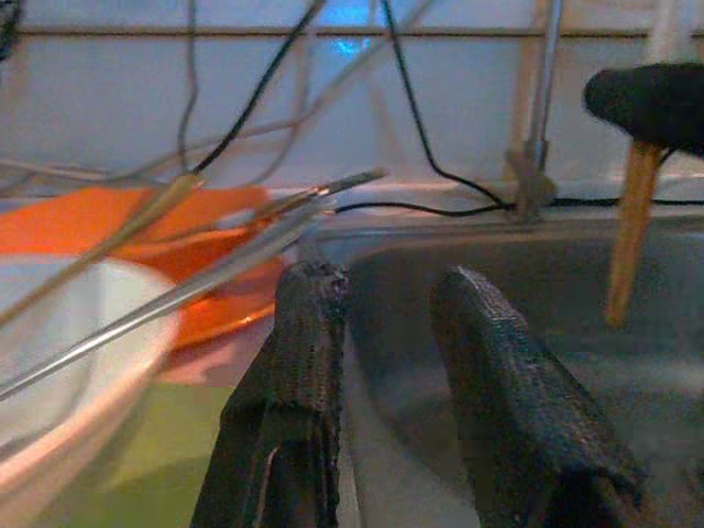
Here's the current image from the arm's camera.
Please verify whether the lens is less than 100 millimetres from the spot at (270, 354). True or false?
true
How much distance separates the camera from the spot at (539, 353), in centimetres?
6.9 centimetres
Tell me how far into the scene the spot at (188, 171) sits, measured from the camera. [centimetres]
47.7 centimetres
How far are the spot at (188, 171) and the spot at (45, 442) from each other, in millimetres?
436 millimetres
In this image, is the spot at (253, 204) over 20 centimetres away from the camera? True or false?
true
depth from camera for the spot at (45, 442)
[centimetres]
8.1 centimetres
